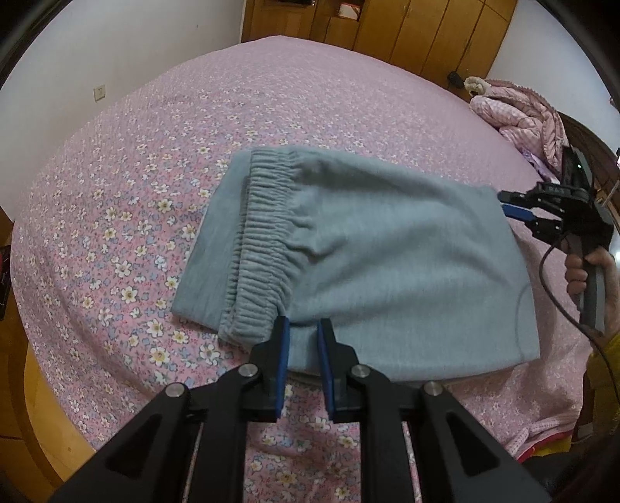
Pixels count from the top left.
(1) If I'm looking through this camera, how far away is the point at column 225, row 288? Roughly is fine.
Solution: Approx. 131 millimetres
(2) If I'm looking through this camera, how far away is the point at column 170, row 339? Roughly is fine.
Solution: Approx. 119 millimetres
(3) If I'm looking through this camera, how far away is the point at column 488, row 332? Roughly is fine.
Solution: Approx. 141 millimetres
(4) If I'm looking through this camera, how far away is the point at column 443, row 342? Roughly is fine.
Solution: Approx. 134 millimetres
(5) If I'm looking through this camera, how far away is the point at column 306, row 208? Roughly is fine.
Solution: Approx. 151 millimetres
